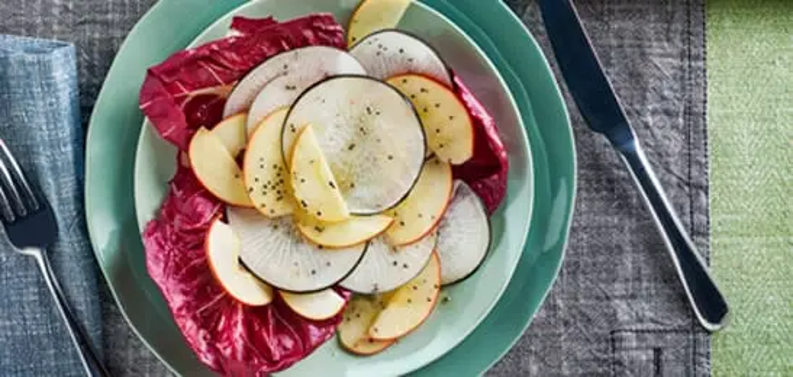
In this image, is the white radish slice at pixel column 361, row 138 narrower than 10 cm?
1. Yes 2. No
1.
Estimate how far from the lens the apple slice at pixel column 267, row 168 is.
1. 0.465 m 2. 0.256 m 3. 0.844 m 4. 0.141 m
3.
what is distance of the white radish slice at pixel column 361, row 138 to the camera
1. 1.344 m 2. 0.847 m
2.
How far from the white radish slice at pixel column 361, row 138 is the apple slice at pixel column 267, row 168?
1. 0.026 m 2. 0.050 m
2.
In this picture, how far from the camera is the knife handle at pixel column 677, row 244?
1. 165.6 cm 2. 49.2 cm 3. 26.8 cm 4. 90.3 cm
4.
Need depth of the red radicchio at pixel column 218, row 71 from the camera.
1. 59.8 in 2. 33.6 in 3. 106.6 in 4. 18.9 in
2.
